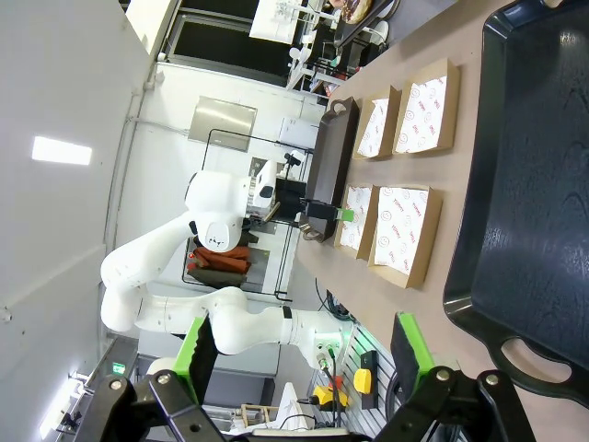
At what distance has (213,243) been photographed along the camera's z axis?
2.197ft

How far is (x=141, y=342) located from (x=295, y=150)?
3403 millimetres

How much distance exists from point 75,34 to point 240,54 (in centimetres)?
264.9

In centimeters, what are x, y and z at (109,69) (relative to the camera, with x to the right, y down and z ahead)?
(-185.8, -158.7, 269.6)

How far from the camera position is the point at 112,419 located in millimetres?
71

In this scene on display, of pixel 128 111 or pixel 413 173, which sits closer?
pixel 413 173

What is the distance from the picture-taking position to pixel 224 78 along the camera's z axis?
13.592 feet

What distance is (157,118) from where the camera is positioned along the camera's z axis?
3.988 metres

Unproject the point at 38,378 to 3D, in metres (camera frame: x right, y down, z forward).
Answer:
(-2.408, 1.403, 2.218)

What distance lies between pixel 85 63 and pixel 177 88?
1876 millimetres

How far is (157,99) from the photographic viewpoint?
396.7cm

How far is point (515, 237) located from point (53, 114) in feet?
9.414

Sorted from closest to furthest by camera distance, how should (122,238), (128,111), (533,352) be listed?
1. (533,352)
2. (128,111)
3. (122,238)

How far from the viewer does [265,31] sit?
114.90 inches

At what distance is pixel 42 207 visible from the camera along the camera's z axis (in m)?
2.172

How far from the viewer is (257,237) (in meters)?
4.351

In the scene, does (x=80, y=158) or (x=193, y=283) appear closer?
(x=80, y=158)

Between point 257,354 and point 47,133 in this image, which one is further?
point 257,354

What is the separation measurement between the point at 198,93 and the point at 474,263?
14.553ft

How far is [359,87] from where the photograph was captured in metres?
0.838

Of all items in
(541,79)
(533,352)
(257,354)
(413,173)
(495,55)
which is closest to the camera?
(533,352)

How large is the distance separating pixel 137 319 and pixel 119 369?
3772 millimetres

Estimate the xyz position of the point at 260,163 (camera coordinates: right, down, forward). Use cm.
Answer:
(-45.8, -86.7, 435.0)
